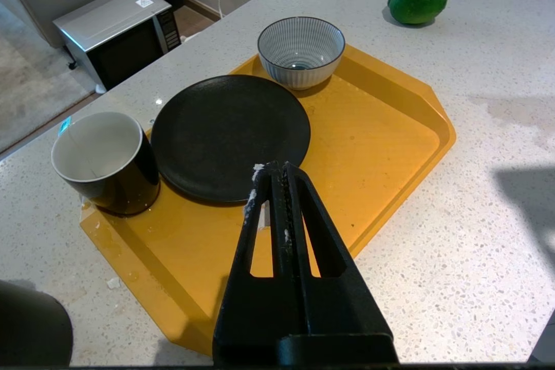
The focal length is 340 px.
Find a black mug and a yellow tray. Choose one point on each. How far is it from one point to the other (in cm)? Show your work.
Black mug: at (106, 162), depth ≈ 37.6 cm
Yellow tray: at (383, 149), depth ≈ 41.3 cm
Difference in the image plane ≈ 32.8 cm
Depth difference = 41.3 - 37.6 = 3.7 cm
Straight-line distance = √(difference in the image plane² + depth difference²) = √(32.8² + 3.7²) = 33.0 cm
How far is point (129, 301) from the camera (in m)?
0.333
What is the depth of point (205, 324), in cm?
30.8
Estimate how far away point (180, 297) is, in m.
0.319
